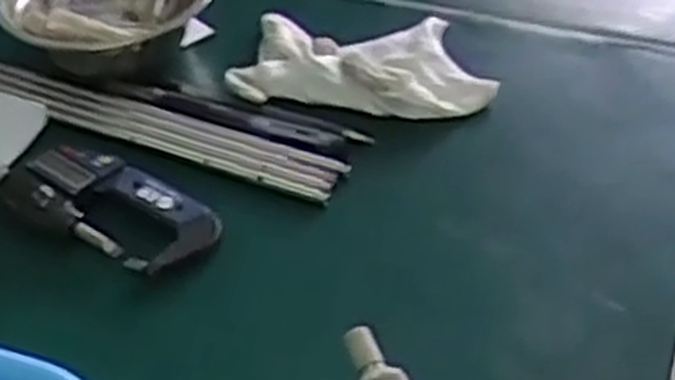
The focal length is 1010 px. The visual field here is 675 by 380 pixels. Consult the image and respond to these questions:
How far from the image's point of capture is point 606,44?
59.7 centimetres

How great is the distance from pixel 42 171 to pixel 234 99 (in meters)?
0.114

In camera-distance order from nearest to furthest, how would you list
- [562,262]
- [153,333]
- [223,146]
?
[153,333]
[562,262]
[223,146]

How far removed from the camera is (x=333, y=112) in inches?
21.82

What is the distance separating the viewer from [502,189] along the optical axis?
514 millimetres

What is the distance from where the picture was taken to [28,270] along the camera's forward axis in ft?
1.566

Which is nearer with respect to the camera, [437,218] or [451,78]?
[437,218]

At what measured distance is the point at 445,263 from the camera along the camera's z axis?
489 mm

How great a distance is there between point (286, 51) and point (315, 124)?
59 mm

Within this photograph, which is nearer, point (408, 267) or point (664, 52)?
point (408, 267)

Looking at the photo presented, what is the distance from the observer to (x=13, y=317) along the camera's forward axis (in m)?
0.456

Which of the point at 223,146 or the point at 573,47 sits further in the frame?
the point at 573,47

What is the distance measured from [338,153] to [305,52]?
0.253 feet

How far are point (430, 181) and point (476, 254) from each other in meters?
0.049

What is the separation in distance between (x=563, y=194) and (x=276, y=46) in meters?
0.187

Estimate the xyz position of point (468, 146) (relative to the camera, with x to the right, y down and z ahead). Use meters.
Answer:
(0.069, -0.023, 0.537)

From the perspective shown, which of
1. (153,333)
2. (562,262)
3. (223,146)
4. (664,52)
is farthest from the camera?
(664,52)

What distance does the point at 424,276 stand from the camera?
0.484 meters

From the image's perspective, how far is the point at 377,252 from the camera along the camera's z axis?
0.491m

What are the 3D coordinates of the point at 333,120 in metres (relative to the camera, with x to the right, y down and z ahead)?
(-0.002, -0.037, 0.549)

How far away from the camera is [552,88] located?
22.41 inches

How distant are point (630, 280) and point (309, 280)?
15.2 centimetres

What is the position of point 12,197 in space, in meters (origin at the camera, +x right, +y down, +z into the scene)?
(-0.163, 0.004, 0.503)
